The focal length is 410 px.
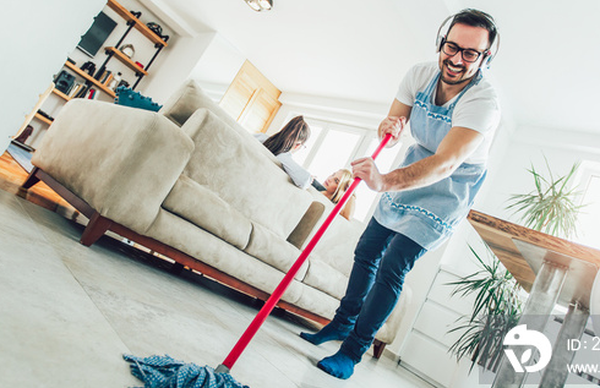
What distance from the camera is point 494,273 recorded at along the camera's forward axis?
2.80 meters

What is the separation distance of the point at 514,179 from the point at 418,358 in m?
2.24

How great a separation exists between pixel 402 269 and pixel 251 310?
920 mm

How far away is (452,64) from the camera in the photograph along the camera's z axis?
4.79ft

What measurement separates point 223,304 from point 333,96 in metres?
4.98

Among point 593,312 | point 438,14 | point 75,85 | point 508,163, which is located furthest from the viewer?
point 75,85

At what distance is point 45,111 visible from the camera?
17.5 ft

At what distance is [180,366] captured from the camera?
718mm

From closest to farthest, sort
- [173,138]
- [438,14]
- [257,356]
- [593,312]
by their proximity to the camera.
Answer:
[593,312] → [257,356] → [173,138] → [438,14]

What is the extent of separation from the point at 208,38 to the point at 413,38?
316 centimetres

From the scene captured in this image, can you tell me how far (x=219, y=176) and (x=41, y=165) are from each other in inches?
36.9

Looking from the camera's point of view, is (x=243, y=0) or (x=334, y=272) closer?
(x=334, y=272)

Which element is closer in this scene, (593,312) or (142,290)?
(593,312)

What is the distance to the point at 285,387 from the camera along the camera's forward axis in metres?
1.06

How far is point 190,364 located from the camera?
2.39ft

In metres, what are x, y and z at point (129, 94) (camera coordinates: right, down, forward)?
(-0.96, -0.56, 2.21)

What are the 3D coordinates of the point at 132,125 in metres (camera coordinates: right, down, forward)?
(-0.67, -0.28, 1.60)

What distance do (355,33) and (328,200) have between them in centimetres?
245

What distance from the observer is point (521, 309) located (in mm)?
2619

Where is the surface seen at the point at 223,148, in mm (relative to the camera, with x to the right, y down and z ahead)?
(-387, -229, 2018)

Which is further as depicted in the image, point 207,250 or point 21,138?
point 21,138

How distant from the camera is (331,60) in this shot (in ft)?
17.4

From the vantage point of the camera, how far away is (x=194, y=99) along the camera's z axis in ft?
6.68
